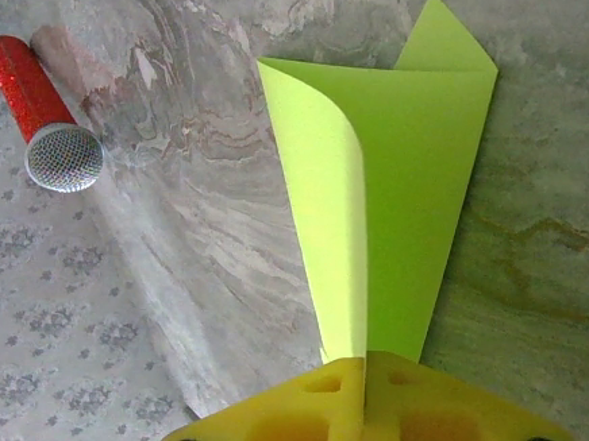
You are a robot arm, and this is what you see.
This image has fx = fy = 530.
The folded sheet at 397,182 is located 36 millimeters from the end effector's fingertips.
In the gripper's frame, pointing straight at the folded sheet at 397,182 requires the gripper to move up.
